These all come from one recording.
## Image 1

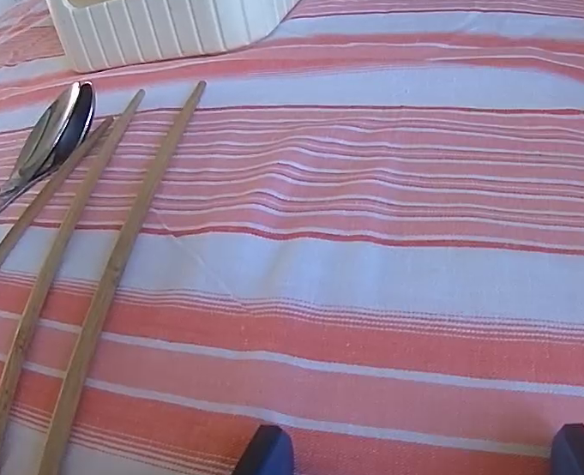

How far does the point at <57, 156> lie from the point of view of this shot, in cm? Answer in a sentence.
The picture puts the point at <57, 156> at a depth of 24.8 centimetres.
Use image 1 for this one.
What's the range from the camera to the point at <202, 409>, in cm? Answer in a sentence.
The distance from the camera to the point at <202, 409> is 13.7 centimetres.
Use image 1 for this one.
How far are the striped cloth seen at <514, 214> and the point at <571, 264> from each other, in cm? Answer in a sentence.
The point at <571, 264> lies at a distance from the striped cloth seen at <514, 214> of about 2.7 centimetres.
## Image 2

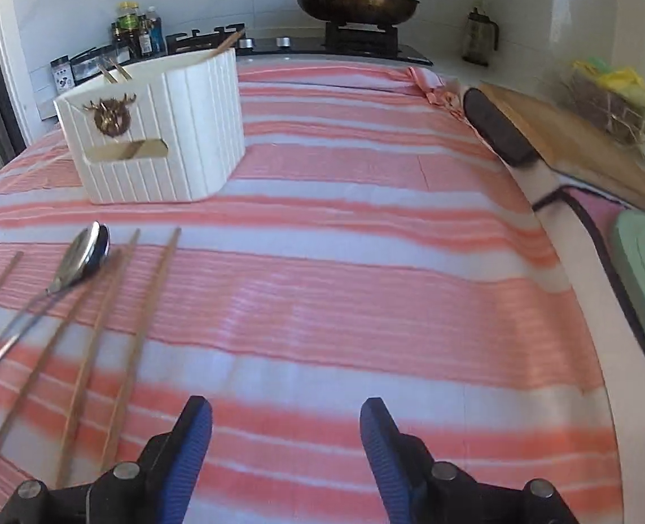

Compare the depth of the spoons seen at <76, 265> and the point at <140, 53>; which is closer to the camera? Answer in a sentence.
Between the spoons seen at <76, 265> and the point at <140, 53>, the one closer to the camera is the spoons seen at <76, 265>.
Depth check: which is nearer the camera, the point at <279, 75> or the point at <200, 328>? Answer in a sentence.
Measured from the camera, the closer of the point at <279, 75> and the point at <200, 328> is the point at <200, 328>.
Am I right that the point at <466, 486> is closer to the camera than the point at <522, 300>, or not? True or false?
True.
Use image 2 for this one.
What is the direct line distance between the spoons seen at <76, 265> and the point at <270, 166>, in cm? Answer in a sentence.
A string stretched from the spoons seen at <76, 265> to the point at <270, 166> would measure 21.0 centimetres.
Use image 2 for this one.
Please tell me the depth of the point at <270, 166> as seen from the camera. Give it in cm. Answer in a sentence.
From the lens, the point at <270, 166> is about 34.6 centimetres away.
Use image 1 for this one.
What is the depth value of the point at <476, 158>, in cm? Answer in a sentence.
Looking through the camera, the point at <476, 158> is about 18.6 centimetres away.
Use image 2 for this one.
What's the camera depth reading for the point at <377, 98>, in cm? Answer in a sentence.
Measured from the camera, the point at <377, 98> is 56.0 centimetres away.
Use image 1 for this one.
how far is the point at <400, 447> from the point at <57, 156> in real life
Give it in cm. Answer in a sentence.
The actual distance between the point at <57, 156> and the point at <400, 447> is close to 21.7 centimetres.
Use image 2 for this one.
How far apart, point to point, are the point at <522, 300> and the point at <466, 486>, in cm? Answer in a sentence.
A string stretched from the point at <522, 300> to the point at <466, 486> would measure 18.3 centimetres.
